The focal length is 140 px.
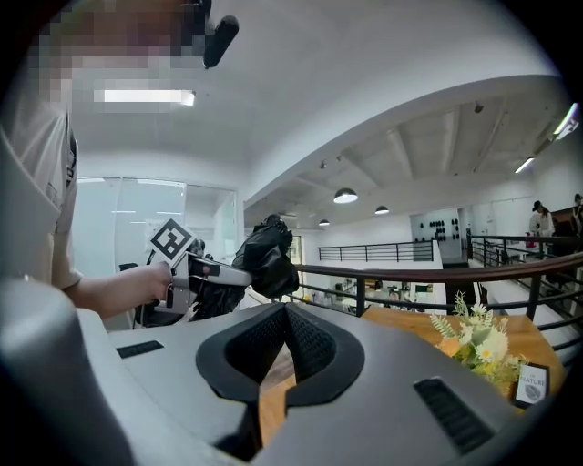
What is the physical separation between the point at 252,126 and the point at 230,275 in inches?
121.33

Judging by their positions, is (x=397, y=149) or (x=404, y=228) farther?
(x=404, y=228)

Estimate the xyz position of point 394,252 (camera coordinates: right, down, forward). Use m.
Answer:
(4.737, 0.914, 5.443)

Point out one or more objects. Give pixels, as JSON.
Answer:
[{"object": "umbrella", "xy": [265, 259]}]

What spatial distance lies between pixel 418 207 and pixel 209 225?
7.368 metres

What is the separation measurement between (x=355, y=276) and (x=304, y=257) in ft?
22.298

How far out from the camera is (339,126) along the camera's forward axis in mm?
1038

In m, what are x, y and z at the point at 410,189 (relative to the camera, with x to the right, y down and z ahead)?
(5.104, -1.855, 4.711)

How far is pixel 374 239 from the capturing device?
6.189 m

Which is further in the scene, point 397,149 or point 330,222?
point 330,222

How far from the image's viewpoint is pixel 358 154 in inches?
138.01

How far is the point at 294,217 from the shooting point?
5.579 meters

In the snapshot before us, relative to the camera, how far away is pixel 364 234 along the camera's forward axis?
6.577 metres

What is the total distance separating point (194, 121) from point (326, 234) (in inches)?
306.70

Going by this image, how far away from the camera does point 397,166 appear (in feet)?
12.638

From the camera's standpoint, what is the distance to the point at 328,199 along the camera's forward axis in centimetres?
636.1

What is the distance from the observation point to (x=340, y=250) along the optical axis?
7.411 metres

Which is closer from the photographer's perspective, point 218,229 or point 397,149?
point 218,229
